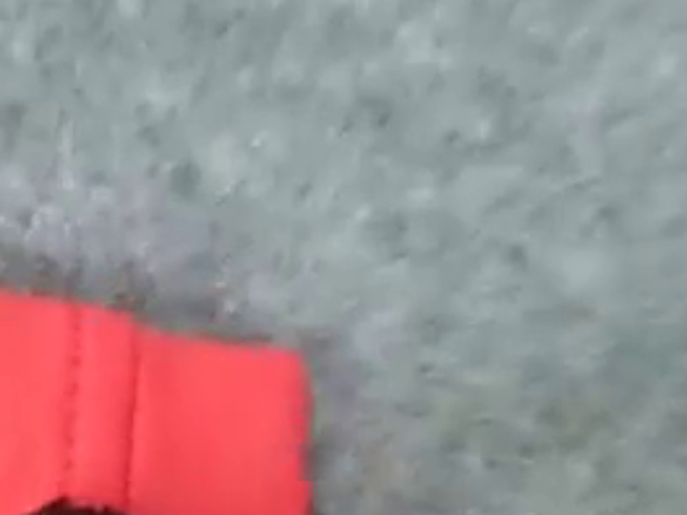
[request] At what distance from the camera does the spot at pixel (528, 372) appear, in cm? Roughly is fine. Leave out the unit.
[reply] 15
[request] i need the depth for the spot at pixel (568, 440)
Use cm. Roughly is fine. Leave out the unit.
[reply] 15
[request] Depth to the spot at pixel (171, 231), please. Use cm. Roughly is fine. Leave out the unit.
[reply] 14
[request] From the camera, how far is the spot at pixel (259, 30), in cm? Roughly is fine. Leave out the unit.
[reply] 14
[request] How far does the spot at pixel (90, 145) lie from the point of view of this shot, in cm? Roughly is fine. Leave out the unit.
[reply] 13
[request] Now find how far the spot at pixel (528, 372) is from the spot at pixel (259, 30). Use cm. Roughly is fine. Leave out the unit.
[reply] 5
[request] What depth does the camera see the spot at pixel (124, 247) at, in cm? Roughly is fine. Leave out the unit.
[reply] 14
